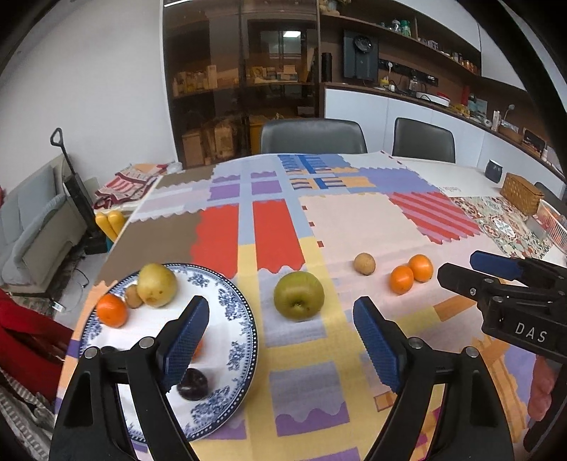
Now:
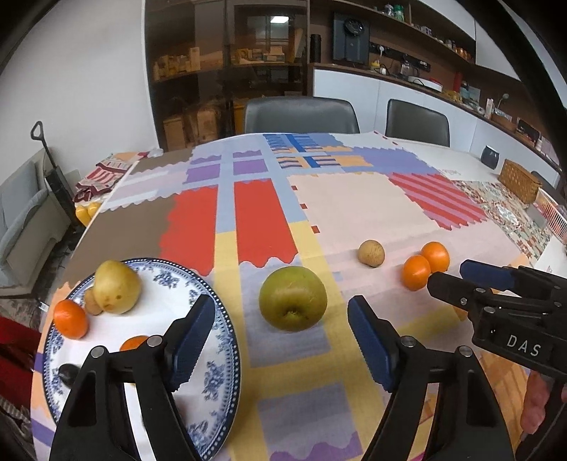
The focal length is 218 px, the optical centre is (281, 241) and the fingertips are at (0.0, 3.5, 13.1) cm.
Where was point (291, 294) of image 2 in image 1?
[297, 291]
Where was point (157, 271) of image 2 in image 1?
[190, 273]
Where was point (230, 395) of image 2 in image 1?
[248, 366]
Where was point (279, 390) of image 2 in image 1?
[286, 366]
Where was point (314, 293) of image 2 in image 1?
[314, 291]
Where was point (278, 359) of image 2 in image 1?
[286, 341]
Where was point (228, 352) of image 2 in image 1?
[249, 334]
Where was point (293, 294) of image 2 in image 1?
[298, 291]
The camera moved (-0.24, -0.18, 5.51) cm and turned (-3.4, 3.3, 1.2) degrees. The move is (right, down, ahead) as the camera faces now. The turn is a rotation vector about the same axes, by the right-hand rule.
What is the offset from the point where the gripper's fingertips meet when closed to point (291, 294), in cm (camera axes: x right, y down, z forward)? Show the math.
Same point in image 1: (297, 291)
Lens distortion: small
With the camera's turn undone = (297, 291) rotated by (3.4, -3.3, -1.2) degrees = (285, 277)
Parallax in y = 277 − 294 = -17 px
Pixels from centre = 277 − 241 = 36 px
Depth = (focal length × move down − pixels from centre × move ahead) ÷ parallax = (218 × (-0.18) − 36 × 5.51) ÷ (-17) = (-39.24 − 198.36) ÷ (-17) = -237.6 ÷ (-17) = 14.0 cm
Right of the camera = (x − centre x) × depth ÷ focal length = (291 − 281) × 14.0 ÷ 218 = 0.6 cm
Down from the camera = (y − centre y) × depth ÷ focal length = (294 − 241) × 14.0 ÷ 218 = 3.4 cm
From the fingertips = (right, down, depth) − fingertips = (0.6, 3.4, 14.0) − (0.0, 3.5, 13.1) = (0.6, -0.1, 0.9) cm
Is that point where the fingertips would close? maybe
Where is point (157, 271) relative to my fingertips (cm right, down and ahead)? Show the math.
Same point in image 1: (190, 273)
Lens distortion: too large to triangulate
Estimated depth ≈ 18.8 cm
Right of the camera ≈ -12.1 cm
Down from the camera ≈ 2.9 cm
From the fingertips = (right, down, depth) − fingertips = (-12.1, 2.9, 18.8) − (0.0, 3.5, 13.1) = (-12.1, -0.6, 5.7) cm
Is that point where the fingertips would close? no
